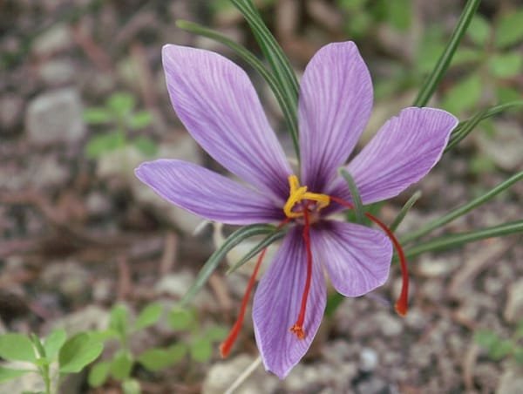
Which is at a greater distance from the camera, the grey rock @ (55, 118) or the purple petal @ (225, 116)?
grey rock

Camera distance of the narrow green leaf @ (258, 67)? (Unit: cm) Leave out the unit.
23.6

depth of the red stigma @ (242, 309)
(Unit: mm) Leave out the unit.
241

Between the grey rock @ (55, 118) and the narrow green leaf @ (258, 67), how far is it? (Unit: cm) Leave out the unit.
13.5

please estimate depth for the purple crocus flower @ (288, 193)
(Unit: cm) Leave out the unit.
24.7

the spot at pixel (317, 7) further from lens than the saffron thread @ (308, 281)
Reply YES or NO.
YES

